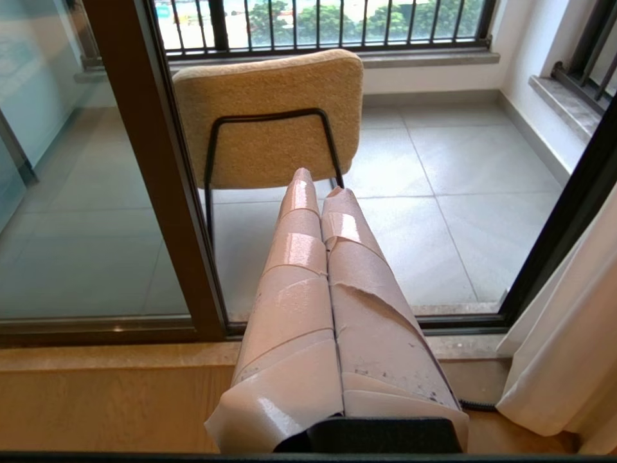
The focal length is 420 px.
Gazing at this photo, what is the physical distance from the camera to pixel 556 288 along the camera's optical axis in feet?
2.868

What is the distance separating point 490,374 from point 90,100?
1315 millimetres

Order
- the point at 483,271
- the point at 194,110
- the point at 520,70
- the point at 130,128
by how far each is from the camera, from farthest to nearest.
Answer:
the point at 520,70
the point at 483,271
the point at 194,110
the point at 130,128

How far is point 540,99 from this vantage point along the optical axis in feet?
6.878

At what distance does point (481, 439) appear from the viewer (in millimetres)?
1166

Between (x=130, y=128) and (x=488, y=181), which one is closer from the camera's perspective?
(x=130, y=128)

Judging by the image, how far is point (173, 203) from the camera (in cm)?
95.2

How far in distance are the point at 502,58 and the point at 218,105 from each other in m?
1.882

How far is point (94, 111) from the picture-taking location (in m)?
0.789

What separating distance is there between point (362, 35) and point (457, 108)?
0.686 meters

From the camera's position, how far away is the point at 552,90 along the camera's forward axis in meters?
1.997

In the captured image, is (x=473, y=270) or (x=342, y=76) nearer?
(x=342, y=76)

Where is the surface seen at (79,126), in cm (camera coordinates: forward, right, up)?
(81.0, -46.5, 21.3)

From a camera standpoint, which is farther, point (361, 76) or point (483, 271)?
point (483, 271)

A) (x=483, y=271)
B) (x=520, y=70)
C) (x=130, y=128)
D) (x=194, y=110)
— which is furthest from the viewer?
(x=520, y=70)

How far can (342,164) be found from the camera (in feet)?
4.611

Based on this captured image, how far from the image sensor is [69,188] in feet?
3.013

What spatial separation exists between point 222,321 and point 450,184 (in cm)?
126.3

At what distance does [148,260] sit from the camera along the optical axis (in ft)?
3.643

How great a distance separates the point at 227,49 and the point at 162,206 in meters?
1.697

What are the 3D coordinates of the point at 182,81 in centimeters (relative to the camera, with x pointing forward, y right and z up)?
(106.0, -32.7, 39.0)

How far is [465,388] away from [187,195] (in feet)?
3.252

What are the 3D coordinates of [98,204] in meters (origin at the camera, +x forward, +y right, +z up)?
(0.956, -0.501, 0.065)
